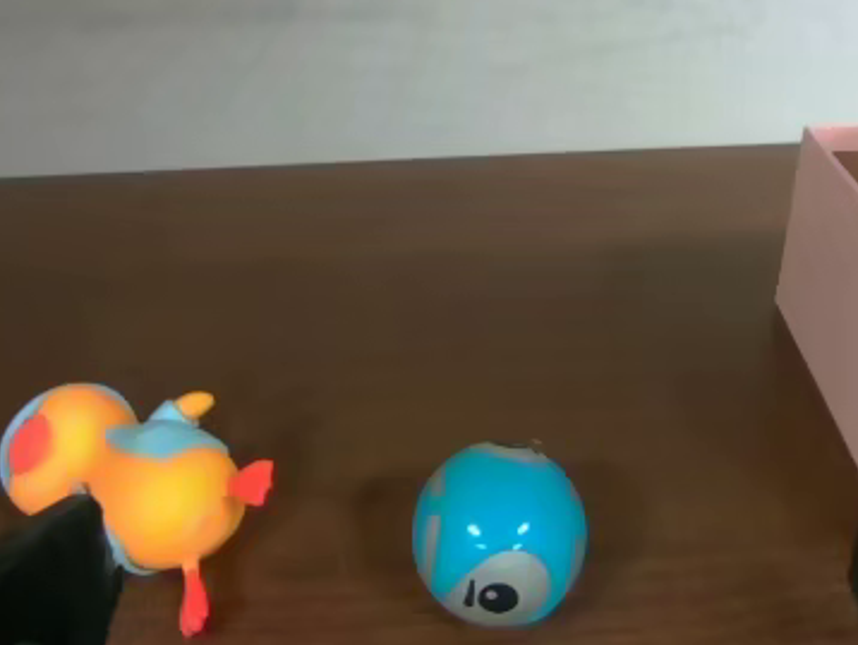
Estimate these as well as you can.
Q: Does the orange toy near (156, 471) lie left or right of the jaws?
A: left
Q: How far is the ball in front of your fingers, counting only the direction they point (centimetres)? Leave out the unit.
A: 11.4
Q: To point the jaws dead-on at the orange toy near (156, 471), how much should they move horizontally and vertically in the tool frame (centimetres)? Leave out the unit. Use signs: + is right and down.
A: (-11.8, 11.5)
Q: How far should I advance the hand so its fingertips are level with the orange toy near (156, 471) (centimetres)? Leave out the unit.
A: 14.1
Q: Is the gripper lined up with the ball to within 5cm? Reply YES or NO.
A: NO
